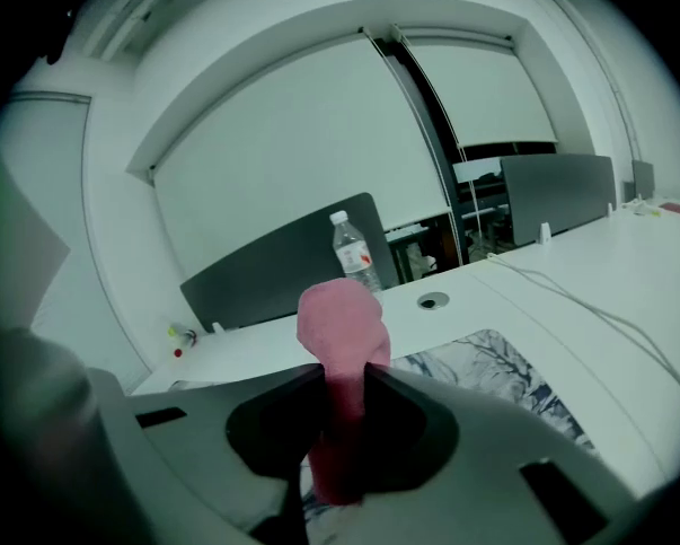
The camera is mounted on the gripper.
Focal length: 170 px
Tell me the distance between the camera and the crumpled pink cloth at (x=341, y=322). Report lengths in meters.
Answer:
0.108
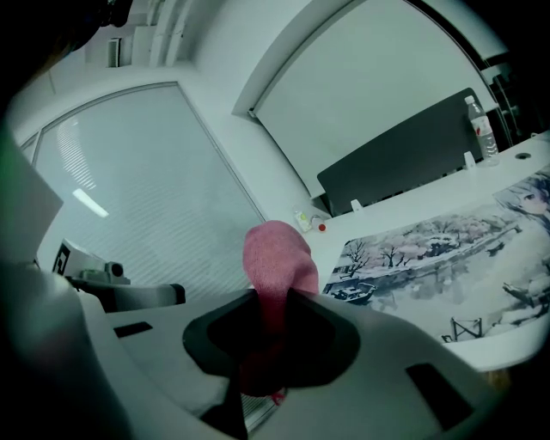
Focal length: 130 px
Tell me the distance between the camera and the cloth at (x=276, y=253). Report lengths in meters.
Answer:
0.106
